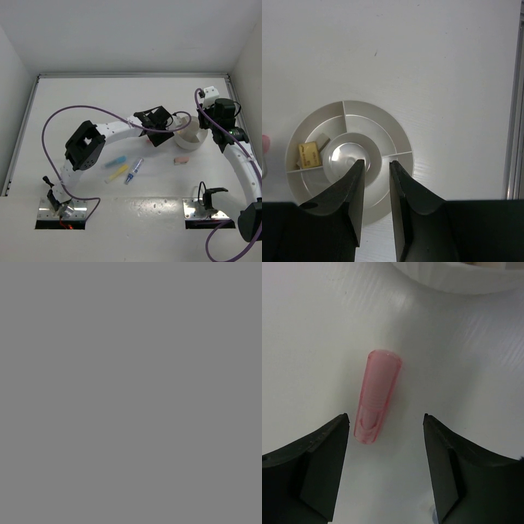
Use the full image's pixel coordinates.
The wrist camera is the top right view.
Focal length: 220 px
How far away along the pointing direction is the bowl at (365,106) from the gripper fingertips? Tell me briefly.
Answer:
0.116 m from the fingertips.
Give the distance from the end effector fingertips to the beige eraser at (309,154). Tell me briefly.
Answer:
About 0.144 m from the beige eraser at (309,154).
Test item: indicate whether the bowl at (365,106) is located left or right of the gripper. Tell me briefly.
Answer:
Should be left.
